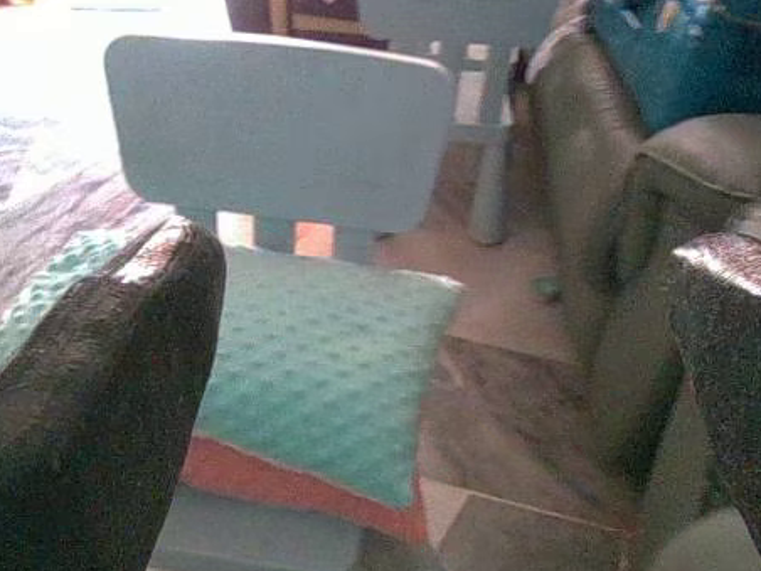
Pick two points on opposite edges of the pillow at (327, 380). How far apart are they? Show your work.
True size ≈ 23.3 cm
Endpoints: (303, 507), (351, 264)
Size in the image = sqrt((351 - 303)^2 + (507 - 264)^2) = 248 px
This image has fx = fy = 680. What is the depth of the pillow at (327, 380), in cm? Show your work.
Distance = focal length * true size / size in the image = 680 * 23.3 / 248 = 63.9 cm
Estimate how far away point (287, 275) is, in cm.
68.2
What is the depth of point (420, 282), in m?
0.710
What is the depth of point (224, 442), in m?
0.576
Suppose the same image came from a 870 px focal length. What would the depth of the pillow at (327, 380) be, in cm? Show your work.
Distance = focal length * true size / size in the image = 870 * 23.3 / 248 = 81.7 cm
